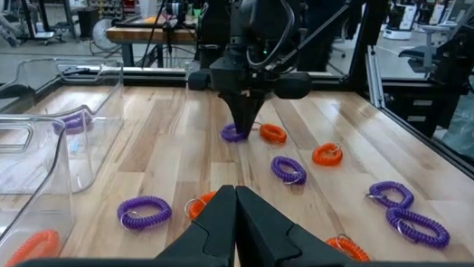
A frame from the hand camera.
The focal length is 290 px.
(1) Compared with the orange spring keychain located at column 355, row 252, does the orange coil located at column 327, row 153 need the focus ring turned more toward minimum focus? Format: JSON
Solution: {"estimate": "no"}
(2) Rotate the picture so its left edge becomes the top. Is the orange coil located at column 327, row 153 now below or above the purple coil located at column 132, row 223? Format: JSON
Solution: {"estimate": "below"}
(3) In a coordinate system for this image where y increases upward, would the purple coil located at column 132, row 223 get a lower y value than the orange coil located at column 327, row 153? Format: JSON
Solution: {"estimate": "yes"}
(4) If the camera were focused on the orange coil located at column 327, row 153, would switching to the purple coil located at column 132, row 223 mean focusing farther away? Format: JSON
Solution: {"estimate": "no"}
(5) For someone facing the lens head-on, which arm, right or left, could reach the orange spring keychain without crossing their body? Format: JSON
Solution: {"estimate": "left"}
(6) Which direction, left or right as seen in the image, should the orange spring keychain be nudged to get it farther from the purple coil located at column 132, row 223? Format: JSON
Solution: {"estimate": "right"}
